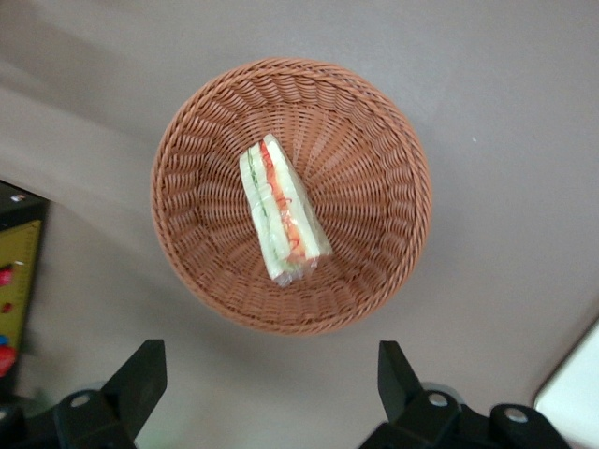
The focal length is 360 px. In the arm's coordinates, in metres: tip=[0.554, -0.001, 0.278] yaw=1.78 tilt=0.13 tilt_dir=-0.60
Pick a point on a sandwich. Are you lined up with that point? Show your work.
Sandwich: pixel (281, 213)
Spot straight below the gripper: (304, 242)
Error right in the picture ≈ -0.023 m
Error up in the picture ≈ 0.021 m
Picture right, in the arm's axes = (cos(yaw), sin(yaw)) = (cos(1.78), sin(1.78)) = (-0.208, 0.978)
Picture up, in the arm's axes = (-sin(yaw), cos(yaw)) = (-0.978, -0.208)
Move = error right × picture right + error up × picture up = -0.023 × (-0.208, 0.978) + 0.021 × (-0.978, -0.208) = (-0.016, -0.027) m
New position = tip + move = (0.554, -0.001) + (-0.016, -0.027) = (0.538, -0.028) m
Distance to move = √((-0.016)² + (-0.027)²) = 0.031 m
Lined up (within 0.02 m)? 0.031 ≥ 0.02, so no
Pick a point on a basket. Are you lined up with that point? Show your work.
Basket: pixel (393, 179)
Spot straight below the gripper: (304, 242)
Error right in the picture ≈ 0.089 m
Error up in the picture ≈ 0.043 m
Picture right, in the arm's axes = (cos(yaw), sin(yaw)) = (cos(1.78), sin(1.78)) = (-0.208, 0.978)
Picture up, in the arm's axes = (-sin(yaw), cos(yaw)) = (-0.978, -0.208)
Move = error right × picture right + error up × picture up = 0.089 × (-0.208, 0.978) + 0.043 × (-0.978, -0.208) = (-0.061, 0.078) m
New position = tip + move = (0.554, -0.001) + (-0.061, 0.078) = (0.493, 0.077) m
Distance to move = √((-0.061)² + 0.078²) = 0.099 m
Lined up (within 0.02 m)? 0.099 ≥ 0.02, so no
